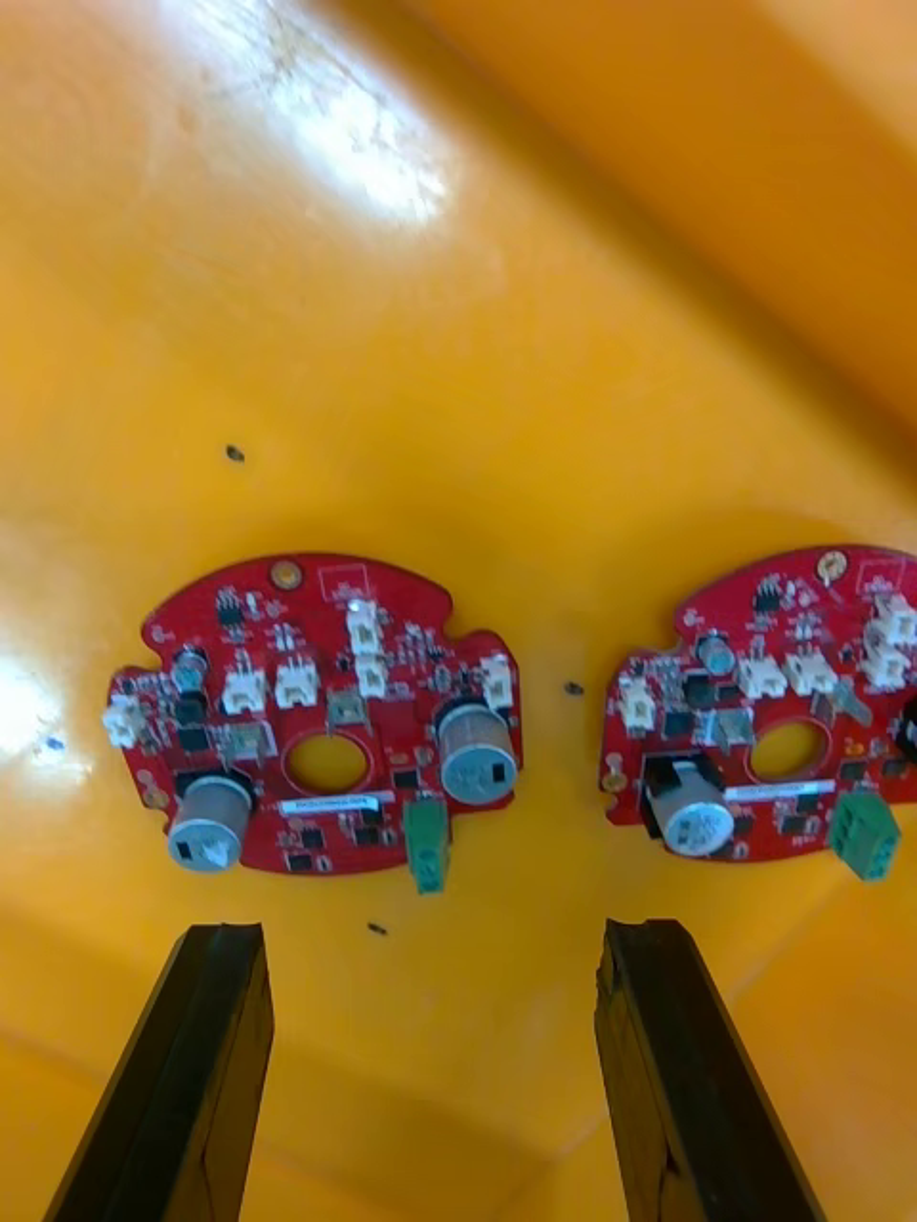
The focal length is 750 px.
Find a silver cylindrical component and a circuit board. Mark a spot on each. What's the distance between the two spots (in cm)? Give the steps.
Silver cylindrical component: pixel (476, 753), depth ≈ 15.7 cm
Circuit board: pixel (839, 642), depth ≈ 16.4 cm
Gap across the image ≈ 8.3 cm
Depth gap = 16.4 - 15.7 = 0.7 cm
Total distance = √(gap across the image² + depth gap²) = √(8.3² + 0.7²) = 8.3 cm
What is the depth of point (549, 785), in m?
0.189
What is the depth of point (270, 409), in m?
0.157
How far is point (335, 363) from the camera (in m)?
0.155
